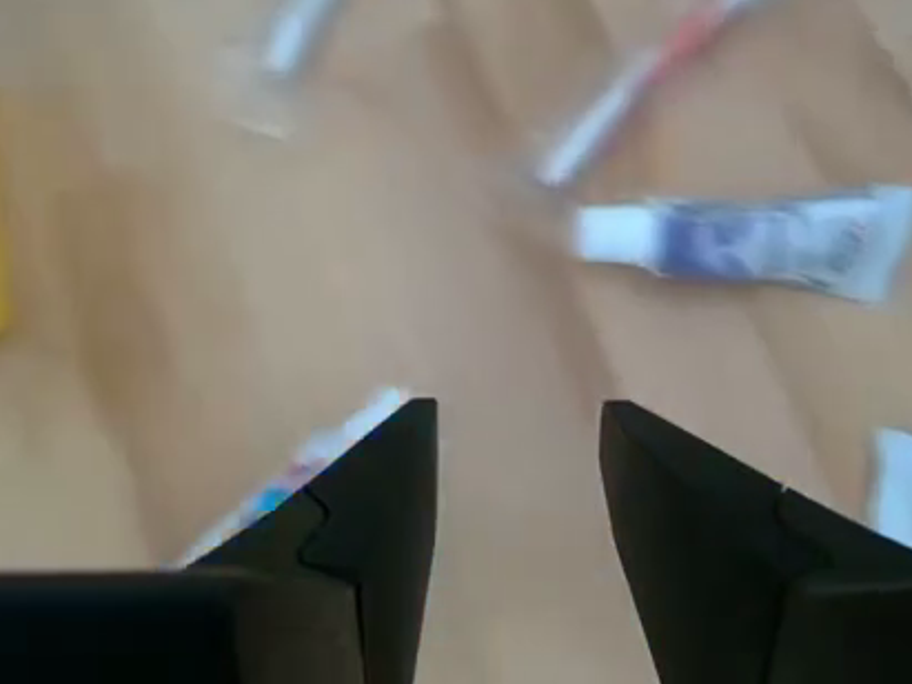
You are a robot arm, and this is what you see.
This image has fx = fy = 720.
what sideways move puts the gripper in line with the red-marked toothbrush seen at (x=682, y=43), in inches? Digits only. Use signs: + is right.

2.5

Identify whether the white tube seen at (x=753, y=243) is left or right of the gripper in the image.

right

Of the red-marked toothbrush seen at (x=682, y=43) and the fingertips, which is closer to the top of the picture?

The red-marked toothbrush seen at (x=682, y=43)

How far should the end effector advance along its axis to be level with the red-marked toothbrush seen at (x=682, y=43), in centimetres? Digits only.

16.1

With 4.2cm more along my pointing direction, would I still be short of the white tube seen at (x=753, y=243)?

Yes

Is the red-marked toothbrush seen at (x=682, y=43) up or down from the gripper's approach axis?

up

